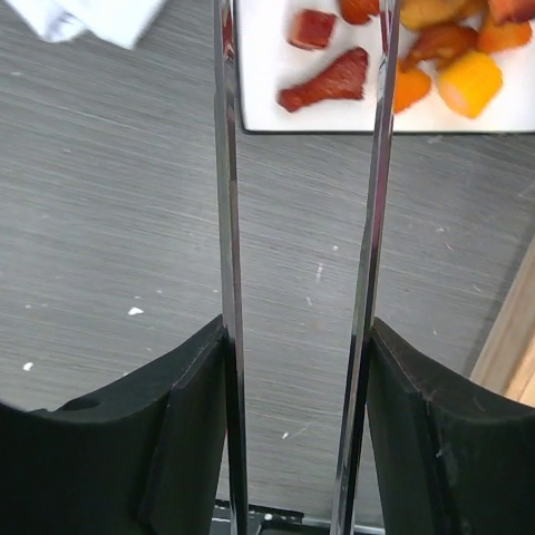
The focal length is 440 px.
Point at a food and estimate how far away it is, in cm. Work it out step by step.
Position in the image: (341, 80)
Edge pixels: (292, 112), (367, 67)
Size in pixels = √((367 - 292)² + (112 - 67)²) = 87 px
Real size ≈ 5.5 cm
Distance from the camera = focal length × real size / size in pixels = 440 × 5.5 / 87 = 27.8 cm
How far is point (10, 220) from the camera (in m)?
0.319
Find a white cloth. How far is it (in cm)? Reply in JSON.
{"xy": [118, 21], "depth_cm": 26.7}
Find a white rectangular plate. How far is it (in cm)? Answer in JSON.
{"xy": [272, 66], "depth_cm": 28.2}
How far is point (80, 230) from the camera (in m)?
0.327
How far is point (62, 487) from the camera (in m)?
0.050
